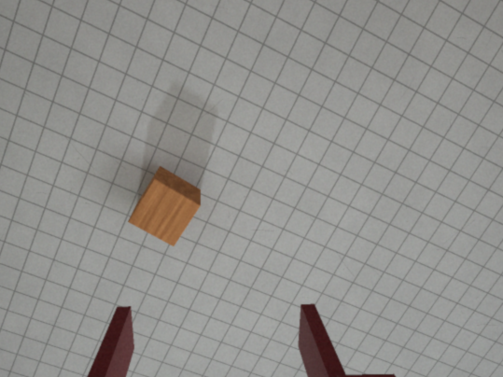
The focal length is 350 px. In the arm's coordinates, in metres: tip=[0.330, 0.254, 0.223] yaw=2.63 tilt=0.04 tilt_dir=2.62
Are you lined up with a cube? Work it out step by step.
Cube: pixel (166, 206)
Spot straight below the gripper: (205, 173)
Offset right in the image: about -0.035 m
Offset up in the image: about -0.016 m
Image right, in the arm's axes = (cos(yaw), sin(yaw)) = (cos(2.63), sin(2.63)) = (-0.872, 0.490)
Image up, in the arm's axes = (-sin(yaw), cos(yaw)) = (-0.490, -0.872)
Move = offset right * image right + offset up * image up = -0.035 * (-0.872, 0.490) + (-0.016) * (-0.490, -0.872) = (0.038, -0.003) m
Target = tip + move = (0.330, 0.254) + (0.038, -0.003) = (0.368, 0.251) m
Distance to move = sqrt(0.038^2 + (-0.003)^2) = 0.038 m
Lined up (within 0.02 m)? 0.038 >= 0.02, so no
